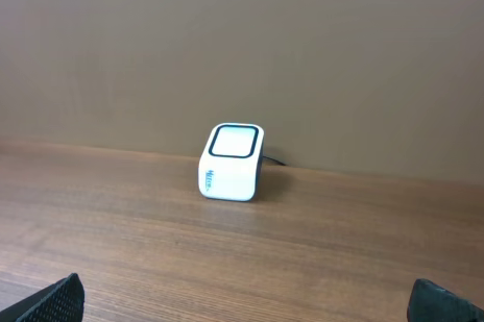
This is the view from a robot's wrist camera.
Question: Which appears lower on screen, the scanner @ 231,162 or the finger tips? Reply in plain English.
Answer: The finger tips are lower in the camera image.

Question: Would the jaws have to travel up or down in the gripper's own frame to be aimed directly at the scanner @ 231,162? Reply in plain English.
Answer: For pointing at the scanner @ 231,162, the required vertical shift in the gripper's own frame is down.

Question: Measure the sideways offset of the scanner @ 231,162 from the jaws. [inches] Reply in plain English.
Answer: With respect to the gripper tips, the lateral displacement of the scanner @ 231,162 is 1.0 in left.

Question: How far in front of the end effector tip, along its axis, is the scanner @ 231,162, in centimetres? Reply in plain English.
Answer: Along the tool axis, the scanner @ 231,162 sits beyond the tool tip by 40.1 cm.

